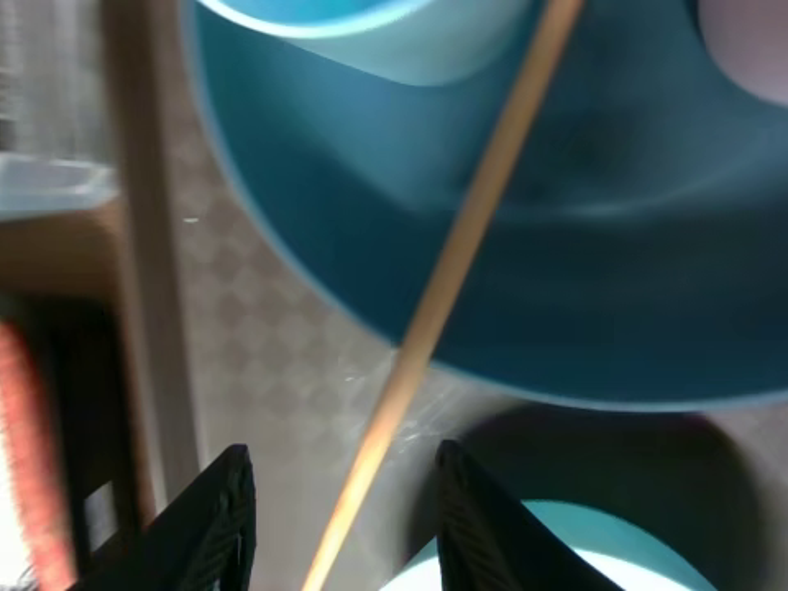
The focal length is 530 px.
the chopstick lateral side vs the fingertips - Right.
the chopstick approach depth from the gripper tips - 2.0 inches.
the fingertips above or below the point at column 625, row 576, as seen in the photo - Above.
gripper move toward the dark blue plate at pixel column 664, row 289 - 3.5 inches to the right; 0.5 inches up; 2.3 inches forward.
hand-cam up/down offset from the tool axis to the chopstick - 2.0 inches up.
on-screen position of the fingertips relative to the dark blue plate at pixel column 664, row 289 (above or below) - Below.
